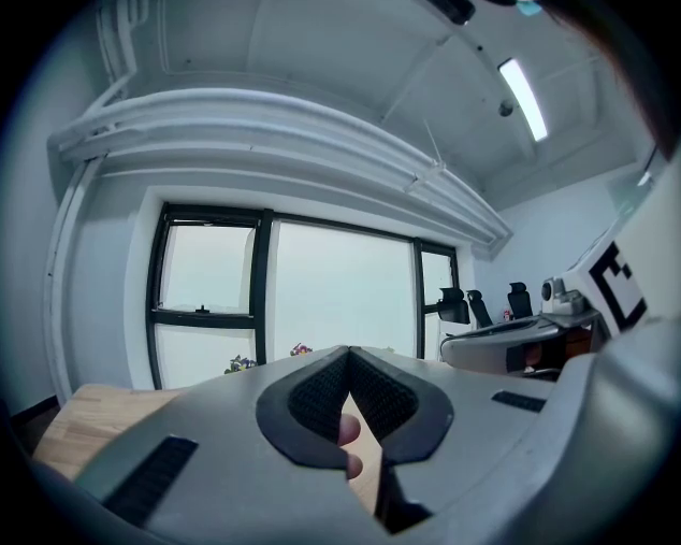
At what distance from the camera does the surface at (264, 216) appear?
4.0ft
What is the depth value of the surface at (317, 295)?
4.6ft
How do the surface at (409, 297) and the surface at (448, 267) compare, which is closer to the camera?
the surface at (409, 297)
